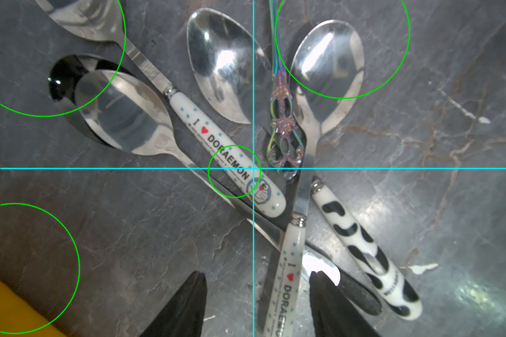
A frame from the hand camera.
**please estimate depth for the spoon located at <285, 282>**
The depth is 10.5 cm.

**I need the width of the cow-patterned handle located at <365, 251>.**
Probably around 1.4 cm.

